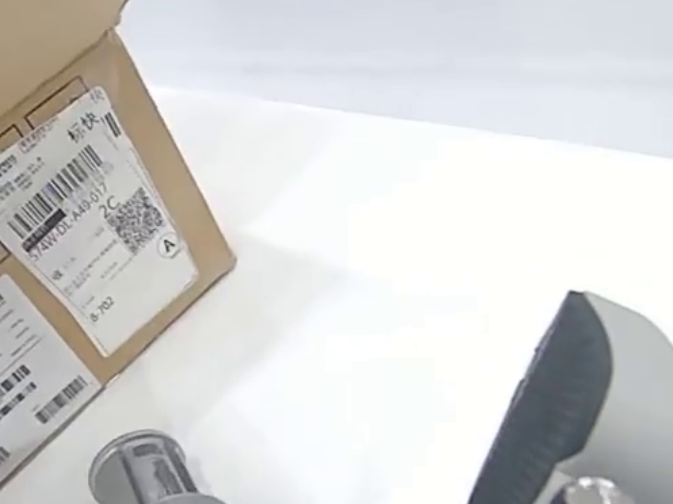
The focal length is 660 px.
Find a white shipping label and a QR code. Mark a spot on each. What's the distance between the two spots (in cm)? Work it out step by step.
White shipping label: pixel (72, 198), depth: about 31.4 cm
QR code: pixel (132, 218), depth: about 33.9 cm
Gap across the image: about 2.6 cm
Depth gap = 33.9 - 31.4 = 2.5 cm
Straight-line distance = sqrt(gap across the image^2 + depth gap^2) = sqrt(2.6^2 + 2.5^2) = 3.6 cm
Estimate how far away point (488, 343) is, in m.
0.292
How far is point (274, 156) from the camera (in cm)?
45.5
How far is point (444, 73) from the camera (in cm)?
156.4
